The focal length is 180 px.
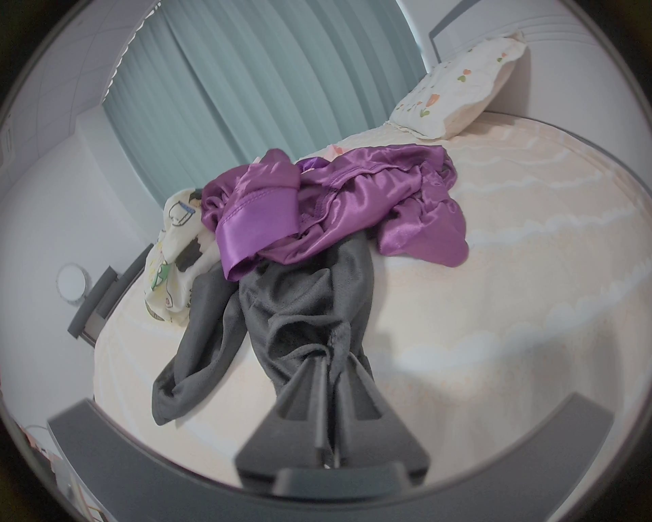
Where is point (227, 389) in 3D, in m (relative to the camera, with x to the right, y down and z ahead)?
(-0.077, 0.101, 0.109)

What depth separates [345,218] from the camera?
11.7 centimetres

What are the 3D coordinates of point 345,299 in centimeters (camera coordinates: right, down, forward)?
(1.2, 2.1, 9.7)

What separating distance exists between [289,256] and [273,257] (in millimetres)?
11

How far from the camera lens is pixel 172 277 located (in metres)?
0.145

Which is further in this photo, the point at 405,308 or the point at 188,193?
the point at 188,193

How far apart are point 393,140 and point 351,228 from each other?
0.488 m

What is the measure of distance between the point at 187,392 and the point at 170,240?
138mm

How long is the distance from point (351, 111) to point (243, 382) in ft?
4.858

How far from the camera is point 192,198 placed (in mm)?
163

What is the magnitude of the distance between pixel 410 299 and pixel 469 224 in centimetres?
8.7

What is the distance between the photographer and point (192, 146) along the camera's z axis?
1.315m

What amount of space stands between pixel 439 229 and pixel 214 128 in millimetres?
1917

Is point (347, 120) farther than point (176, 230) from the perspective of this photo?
Yes

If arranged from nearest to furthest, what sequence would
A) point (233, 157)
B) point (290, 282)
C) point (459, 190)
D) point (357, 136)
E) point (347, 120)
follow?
point (290, 282)
point (459, 190)
point (357, 136)
point (347, 120)
point (233, 157)

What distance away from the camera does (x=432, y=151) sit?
0.546 ft

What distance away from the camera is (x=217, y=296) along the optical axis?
145mm

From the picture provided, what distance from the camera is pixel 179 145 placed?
1305mm

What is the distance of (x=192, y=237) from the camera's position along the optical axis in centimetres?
14.6

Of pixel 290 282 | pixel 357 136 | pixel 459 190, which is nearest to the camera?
pixel 290 282

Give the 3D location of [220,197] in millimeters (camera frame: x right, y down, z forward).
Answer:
(-115, -69, 170)

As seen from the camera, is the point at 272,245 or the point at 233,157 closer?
the point at 272,245

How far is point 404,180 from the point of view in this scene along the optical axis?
13.5cm
